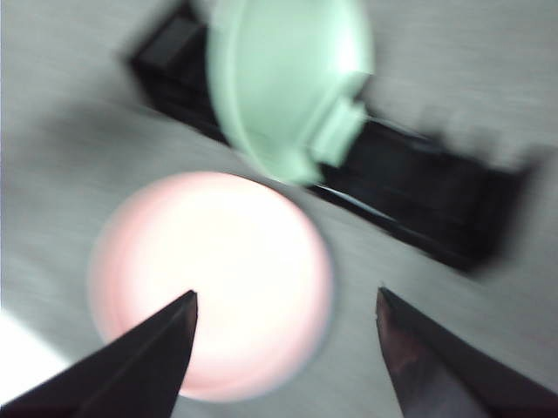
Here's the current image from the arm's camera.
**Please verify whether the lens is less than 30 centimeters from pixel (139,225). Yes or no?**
No.

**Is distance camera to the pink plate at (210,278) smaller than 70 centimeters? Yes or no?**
Yes.

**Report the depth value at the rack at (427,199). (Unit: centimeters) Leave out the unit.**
38.8

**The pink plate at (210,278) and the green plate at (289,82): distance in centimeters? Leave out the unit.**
20.3

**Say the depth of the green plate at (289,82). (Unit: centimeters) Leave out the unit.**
37.1

